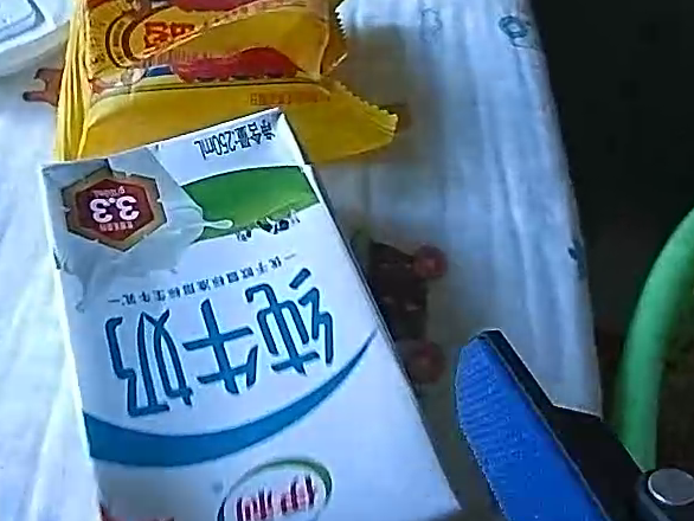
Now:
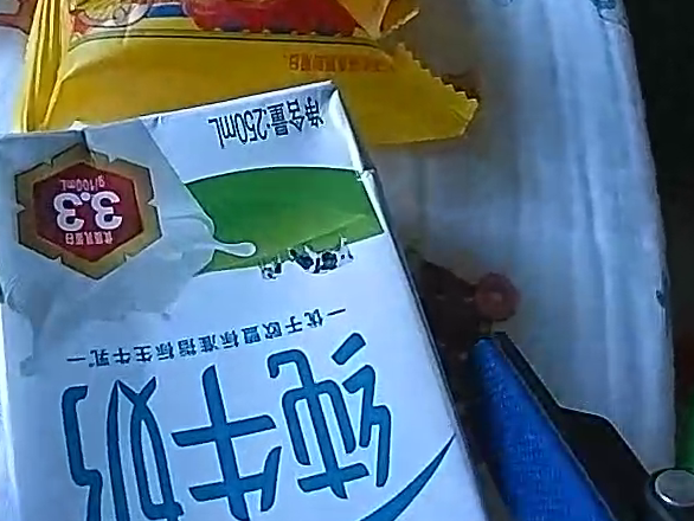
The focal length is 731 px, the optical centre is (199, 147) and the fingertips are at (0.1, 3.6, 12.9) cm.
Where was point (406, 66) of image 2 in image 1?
[341, 97]
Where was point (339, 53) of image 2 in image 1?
[287, 90]
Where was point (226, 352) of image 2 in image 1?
[216, 290]
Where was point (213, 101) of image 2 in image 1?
[196, 129]
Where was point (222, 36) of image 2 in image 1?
[200, 85]
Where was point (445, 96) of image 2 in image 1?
[370, 114]
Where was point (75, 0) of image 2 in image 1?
[91, 71]
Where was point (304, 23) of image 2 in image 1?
[259, 70]
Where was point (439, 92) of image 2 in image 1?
[366, 112]
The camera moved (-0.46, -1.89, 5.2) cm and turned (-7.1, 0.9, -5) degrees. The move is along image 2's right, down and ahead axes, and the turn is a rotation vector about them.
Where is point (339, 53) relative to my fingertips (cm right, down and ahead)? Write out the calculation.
Same point in image 1: (287, 90)
Lens distortion: small
With the camera's turn undone = (287, 90) rotated by (7.1, -0.9, 5) degrees = (285, 5)
Disparity in x = 285 - 339 = -54 px
Pixels from centre = 285 - 199 = 86 px
Depth = (focal length * move right - pixels from centre * move ahead) / disparity = (731 * (-0.46) - 86 * 5.2) / (-54) = (-336.26 - 447.2) / (-54) = -783.46 / (-54) = 14.5 cm
Right of the camera = (x - centre x) * depth / focal length = (339 - 199) * 14.5 / 731 = 2.8 cm
Down from the camera = (y - centre y) * depth / focal length = (53 - 147) * 14.5 / 731 = -1.9 cm
From the fingertips = (right, down, depth) - fingertips = (2.8, -1.9, 14.5) - (0.1, 3.6, 12.9) = (2.7, -5.5, 1.6) cm
Would closing now pinch that exact spot? no
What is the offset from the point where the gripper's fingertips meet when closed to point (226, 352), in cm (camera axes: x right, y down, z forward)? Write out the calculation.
Same point in image 1: (216, 290)
Lens distortion: small
With the camera's turn undone = (216, 290) rotated by (7.1, -0.9, 5) degrees = (196, 198)
Disparity in y = 198 - 352 = -154 px
Pixels from centre = 198 - 147 = 51 px
Depth = (focal length * move down - pixels from centre * move ahead) / disparity = (731 * (-1.89) - 51 * 5.2) / (-154) = (-1381.59 - 265.2) / (-154) = -1646.79 / (-154) = 10.7 cm
Right of the camera = (x - centre x) * depth / focal length = (226 - 199) * 10.7 / 731 = 0.4 cm
Down from the camera = (y - centre y) * depth / focal length = (352 - 147) * 10.7 / 731 = 3.0 cm
From the fingertips = (right, down, depth) - fingertips = (0.4, 3.0, 10.7) - (0.1, 3.6, 12.9) = (0.3, -0.6, -2.2) cm
Would closing now pinch that exact spot? maybe
